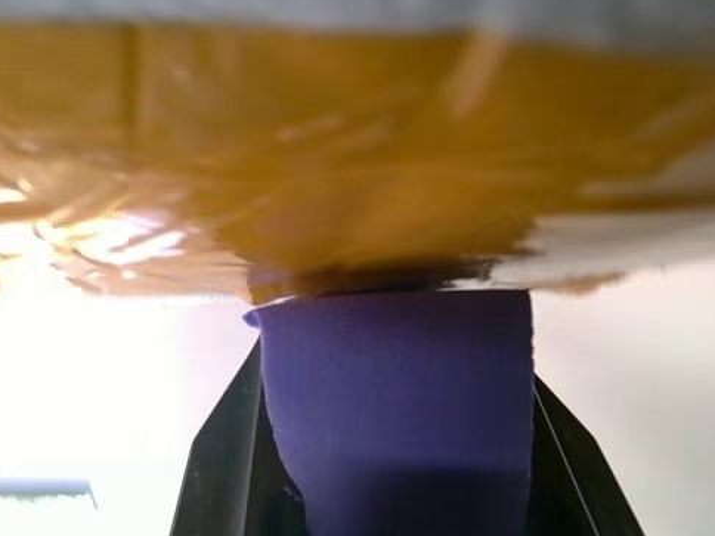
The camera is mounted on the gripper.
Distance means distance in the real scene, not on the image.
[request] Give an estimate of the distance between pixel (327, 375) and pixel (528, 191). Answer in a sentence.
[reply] A string stretched from pixel (327, 375) to pixel (528, 191) would measure 1.2 in.
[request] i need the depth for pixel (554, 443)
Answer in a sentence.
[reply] The distance between the camera and pixel (554, 443) comes out to 2.7 in.
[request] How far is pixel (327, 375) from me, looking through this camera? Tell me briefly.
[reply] Pixel (327, 375) appears at a camera distance of 2.4 in.
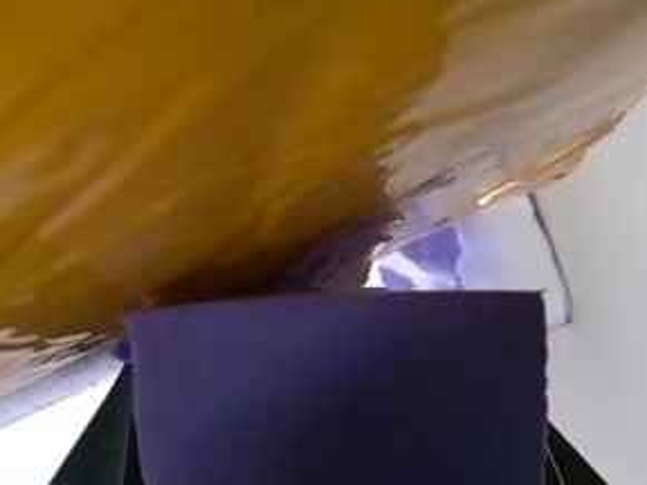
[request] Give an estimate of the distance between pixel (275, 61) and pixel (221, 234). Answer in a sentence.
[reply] A string stretched from pixel (275, 61) to pixel (221, 234) would measure 0.8 in.
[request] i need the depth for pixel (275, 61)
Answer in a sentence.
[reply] The distance between the camera and pixel (275, 61) comes out to 2.0 in.
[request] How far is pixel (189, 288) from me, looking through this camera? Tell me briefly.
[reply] Pixel (189, 288) appears at a camera distance of 2.9 in.
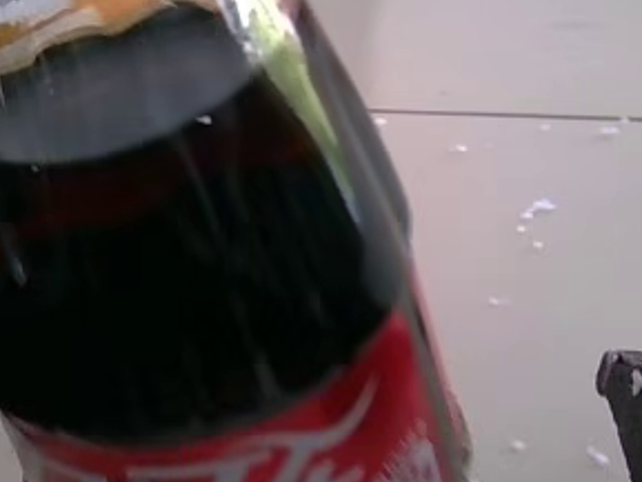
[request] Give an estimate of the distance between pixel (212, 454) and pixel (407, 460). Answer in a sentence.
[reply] A string stretched from pixel (212, 454) to pixel (407, 460) would measure 0.9 in.
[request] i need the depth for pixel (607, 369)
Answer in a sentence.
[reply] The distance between the camera and pixel (607, 369) comes out to 4.2 in.
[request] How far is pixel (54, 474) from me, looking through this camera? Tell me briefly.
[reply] Pixel (54, 474) appears at a camera distance of 3.2 in.
